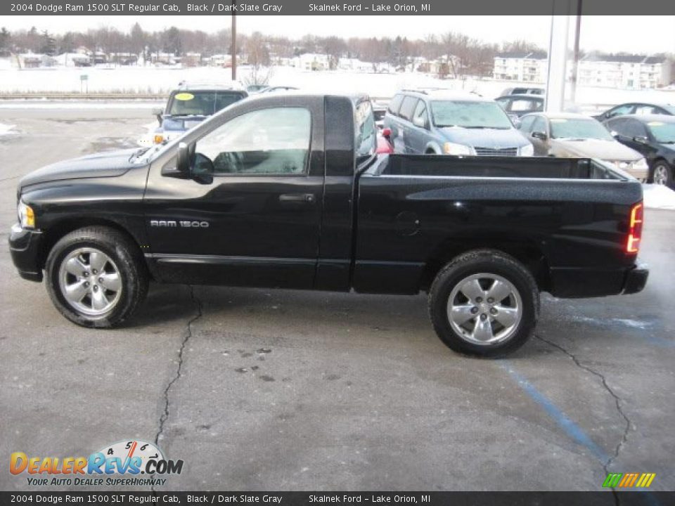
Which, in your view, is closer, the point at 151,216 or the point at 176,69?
the point at 151,216

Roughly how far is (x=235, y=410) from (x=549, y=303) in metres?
3.56

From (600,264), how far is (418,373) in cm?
153

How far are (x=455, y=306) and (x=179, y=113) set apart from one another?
965 cm

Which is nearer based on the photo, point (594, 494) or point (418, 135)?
point (594, 494)

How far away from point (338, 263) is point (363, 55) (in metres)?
72.3

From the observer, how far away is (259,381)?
16.4 feet

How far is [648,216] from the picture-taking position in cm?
1130

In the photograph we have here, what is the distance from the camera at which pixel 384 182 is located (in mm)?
5434

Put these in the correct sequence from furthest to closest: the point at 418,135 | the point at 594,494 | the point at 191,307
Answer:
the point at 418,135 > the point at 191,307 > the point at 594,494

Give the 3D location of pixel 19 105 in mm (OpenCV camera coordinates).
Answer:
(-14933, -6914, 35625)

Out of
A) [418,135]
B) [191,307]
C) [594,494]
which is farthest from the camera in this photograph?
[418,135]

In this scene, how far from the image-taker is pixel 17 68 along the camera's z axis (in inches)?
2702

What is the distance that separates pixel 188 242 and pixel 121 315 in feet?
2.54

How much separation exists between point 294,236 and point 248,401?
138cm

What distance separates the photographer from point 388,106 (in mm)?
17250

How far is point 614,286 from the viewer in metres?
5.45

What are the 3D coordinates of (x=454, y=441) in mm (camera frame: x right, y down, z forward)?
(653, 1053, 4234)

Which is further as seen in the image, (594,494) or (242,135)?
(242,135)

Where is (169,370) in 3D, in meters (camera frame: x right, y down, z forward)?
(-1.13, 0.80, 5.13)

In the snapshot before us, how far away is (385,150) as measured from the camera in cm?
1096

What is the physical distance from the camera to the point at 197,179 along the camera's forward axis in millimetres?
5586

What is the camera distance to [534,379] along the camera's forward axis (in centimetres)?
516
